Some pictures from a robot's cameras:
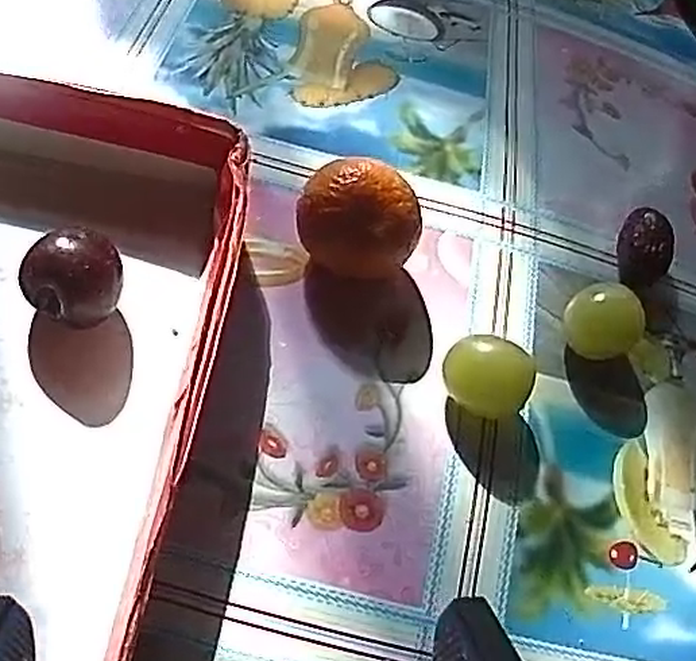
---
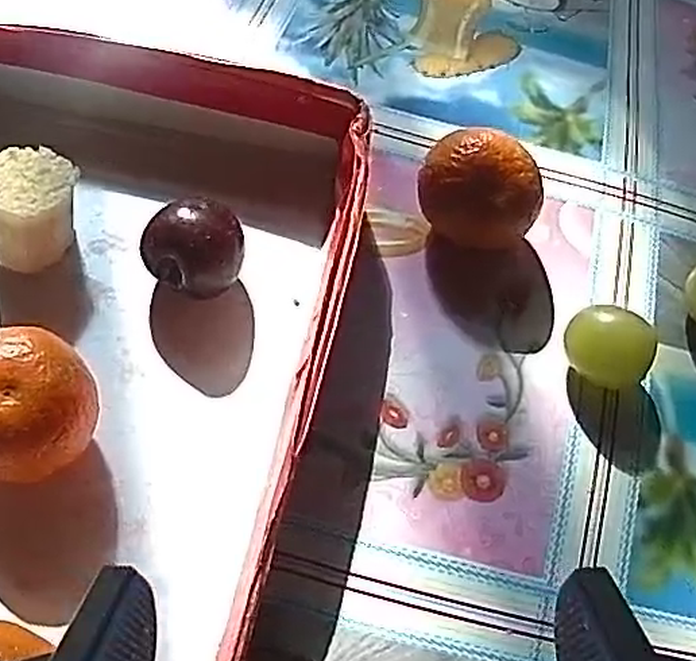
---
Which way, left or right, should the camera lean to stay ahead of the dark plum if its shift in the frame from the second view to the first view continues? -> Left
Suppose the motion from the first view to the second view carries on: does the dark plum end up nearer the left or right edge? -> Right
